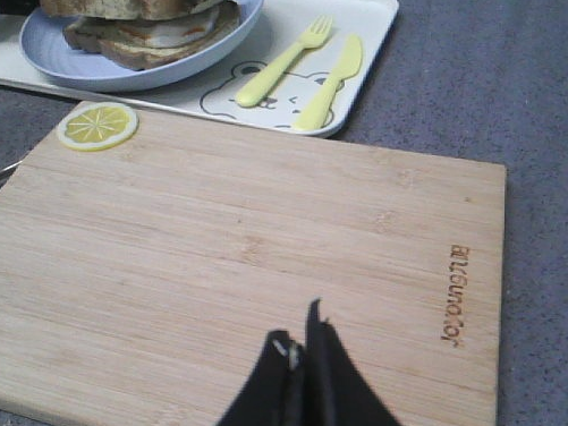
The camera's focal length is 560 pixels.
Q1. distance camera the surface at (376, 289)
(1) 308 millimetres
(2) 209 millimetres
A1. 1

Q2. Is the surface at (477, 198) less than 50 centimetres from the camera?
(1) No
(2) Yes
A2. 2

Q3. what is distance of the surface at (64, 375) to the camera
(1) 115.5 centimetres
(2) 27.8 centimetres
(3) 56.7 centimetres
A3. 2

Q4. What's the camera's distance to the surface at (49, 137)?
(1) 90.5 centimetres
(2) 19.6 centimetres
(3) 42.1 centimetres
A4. 3

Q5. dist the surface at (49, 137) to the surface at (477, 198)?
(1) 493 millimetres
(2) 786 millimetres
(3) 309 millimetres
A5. 3

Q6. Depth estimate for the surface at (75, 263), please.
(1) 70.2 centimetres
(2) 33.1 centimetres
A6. 2

